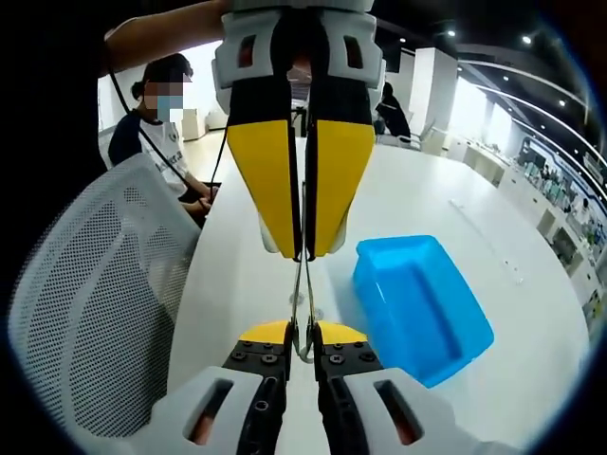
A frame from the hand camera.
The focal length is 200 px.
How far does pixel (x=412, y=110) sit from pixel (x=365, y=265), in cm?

431.6 centimetres

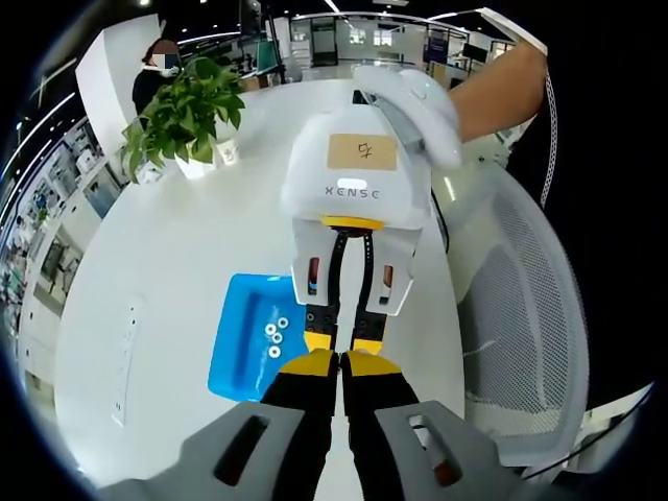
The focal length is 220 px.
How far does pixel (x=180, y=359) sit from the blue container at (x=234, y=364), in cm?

11.2 centimetres

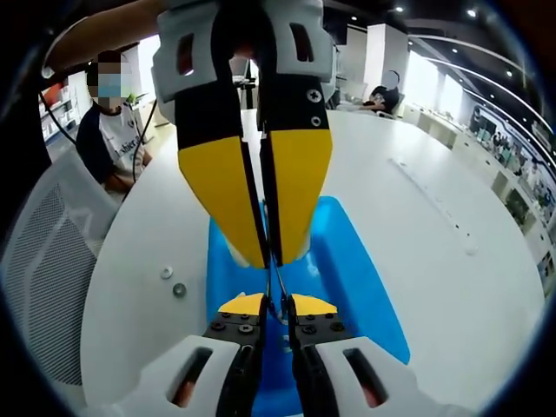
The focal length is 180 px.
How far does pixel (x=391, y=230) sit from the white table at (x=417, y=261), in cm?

5.8 centimetres

